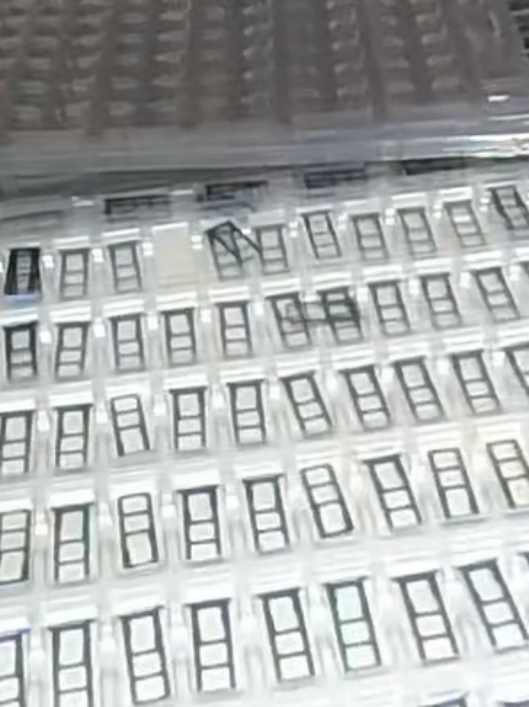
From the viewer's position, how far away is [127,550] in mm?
438

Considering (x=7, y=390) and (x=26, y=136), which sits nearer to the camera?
(x=7, y=390)

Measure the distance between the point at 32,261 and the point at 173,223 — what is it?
82mm

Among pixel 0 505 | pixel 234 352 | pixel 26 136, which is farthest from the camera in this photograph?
pixel 26 136

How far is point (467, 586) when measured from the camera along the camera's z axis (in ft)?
1.375

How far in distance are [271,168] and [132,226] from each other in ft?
0.294

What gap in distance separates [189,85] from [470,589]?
0.349 meters

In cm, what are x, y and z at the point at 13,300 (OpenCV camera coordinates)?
(-13.5, -2.9, 53.8)

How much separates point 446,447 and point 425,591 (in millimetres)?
72

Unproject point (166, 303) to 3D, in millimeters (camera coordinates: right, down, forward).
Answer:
(-52, -27, 535)

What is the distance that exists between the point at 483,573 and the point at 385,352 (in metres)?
0.122

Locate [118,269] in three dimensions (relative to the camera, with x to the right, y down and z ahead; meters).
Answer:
(-0.081, -0.046, 0.554)

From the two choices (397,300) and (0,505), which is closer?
(0,505)

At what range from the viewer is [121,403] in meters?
0.491

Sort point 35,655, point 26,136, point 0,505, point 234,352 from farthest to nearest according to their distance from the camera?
point 26,136 → point 234,352 → point 0,505 → point 35,655

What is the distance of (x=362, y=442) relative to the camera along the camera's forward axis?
464mm

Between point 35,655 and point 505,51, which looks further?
point 505,51

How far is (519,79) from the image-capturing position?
1.911 ft

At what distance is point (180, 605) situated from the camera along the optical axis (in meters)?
0.418

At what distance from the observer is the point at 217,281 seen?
543 mm

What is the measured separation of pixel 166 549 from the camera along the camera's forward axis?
0.438 m

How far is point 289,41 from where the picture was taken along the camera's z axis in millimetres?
629
